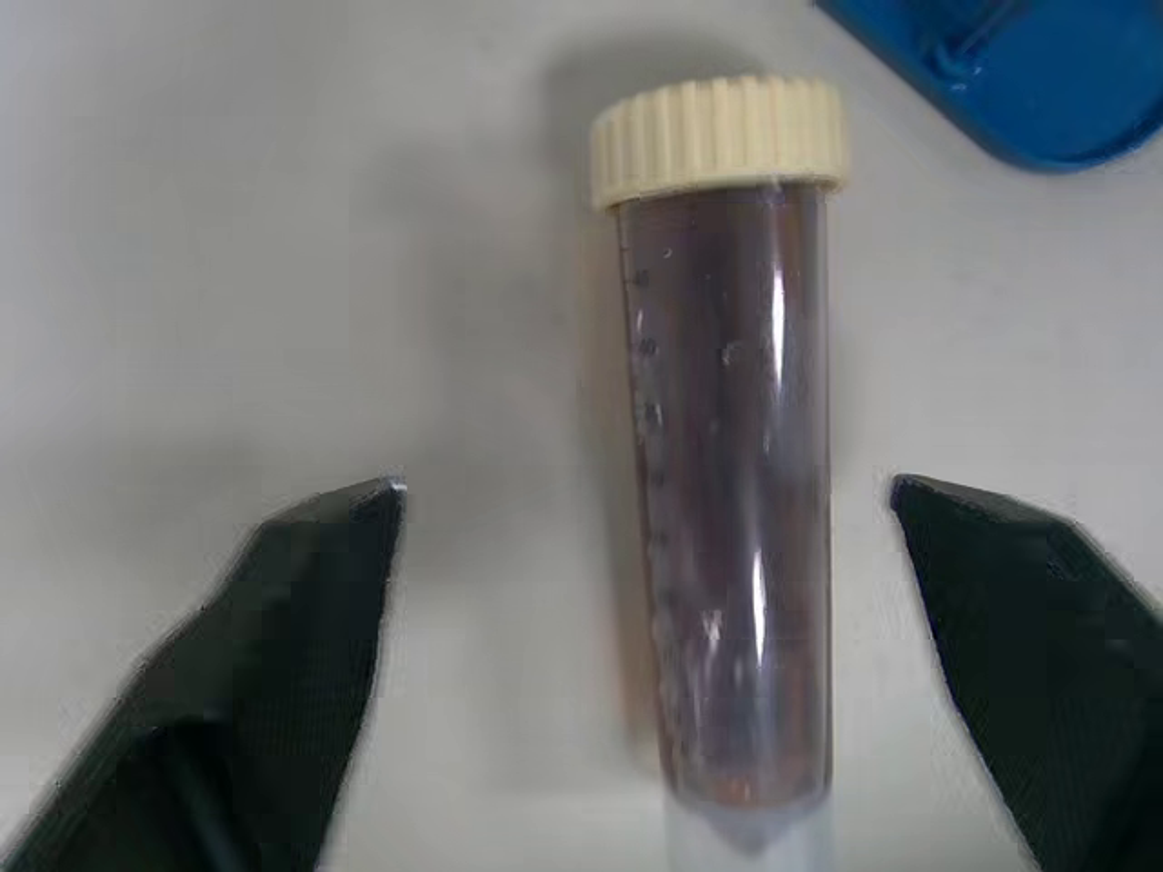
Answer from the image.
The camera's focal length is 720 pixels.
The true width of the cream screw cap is 0.013 m.
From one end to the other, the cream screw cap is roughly 0.034 m.
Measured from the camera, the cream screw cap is 0.089 m away.
